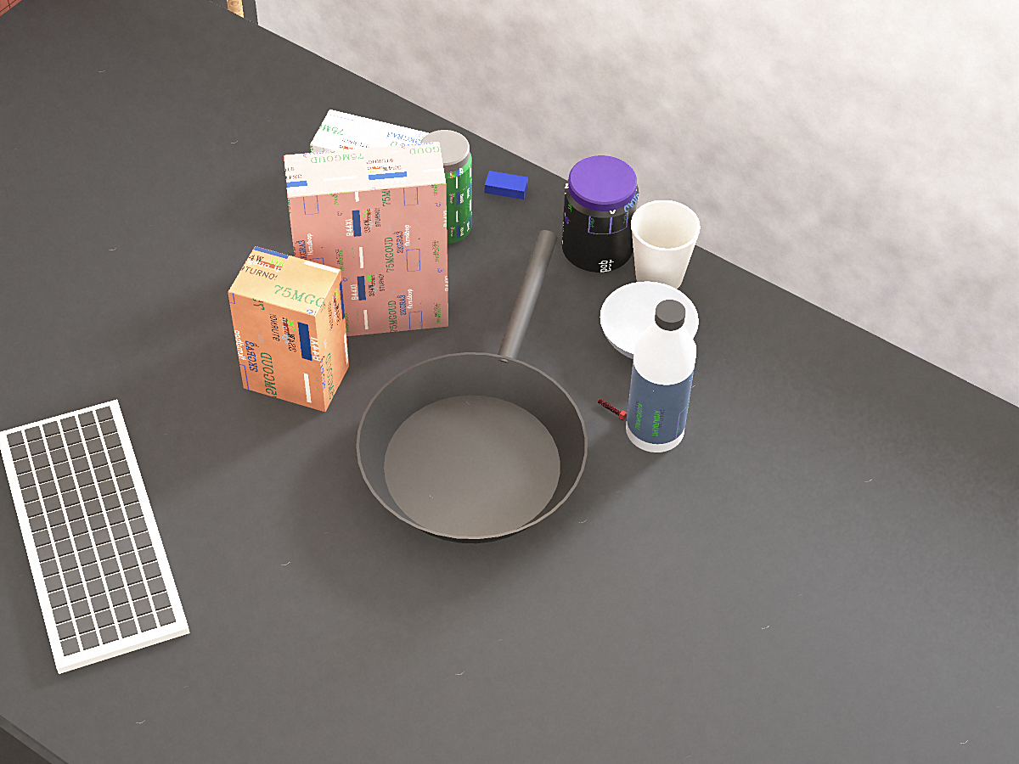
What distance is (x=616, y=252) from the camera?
2.04 meters

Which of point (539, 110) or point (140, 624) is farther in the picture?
point (539, 110)

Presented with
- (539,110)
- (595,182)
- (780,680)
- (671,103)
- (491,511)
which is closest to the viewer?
(780,680)

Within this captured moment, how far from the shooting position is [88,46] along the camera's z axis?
229.6cm

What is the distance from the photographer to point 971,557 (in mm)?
1839

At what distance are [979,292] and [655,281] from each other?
0.53 m

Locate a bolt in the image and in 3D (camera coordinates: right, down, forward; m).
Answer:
(613, 409), at (0.112, 0.030, 1.940)

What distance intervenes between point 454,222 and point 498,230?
0.225 feet

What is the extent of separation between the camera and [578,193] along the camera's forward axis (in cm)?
198.7

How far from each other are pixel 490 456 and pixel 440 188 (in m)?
0.29

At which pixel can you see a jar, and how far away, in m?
(599, 213), 1.991 m

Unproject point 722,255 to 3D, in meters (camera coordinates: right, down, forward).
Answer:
(0.305, -0.182, 2.577)

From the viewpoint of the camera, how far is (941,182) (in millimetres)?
2237

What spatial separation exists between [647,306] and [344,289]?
1.128ft

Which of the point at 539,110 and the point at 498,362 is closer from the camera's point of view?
the point at 498,362

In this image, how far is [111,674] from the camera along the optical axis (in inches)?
68.51

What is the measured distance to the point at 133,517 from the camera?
6.013 ft

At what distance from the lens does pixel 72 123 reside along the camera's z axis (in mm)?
2209

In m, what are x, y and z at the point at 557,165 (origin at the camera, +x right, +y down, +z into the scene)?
(0.071, -0.322, 2.663)
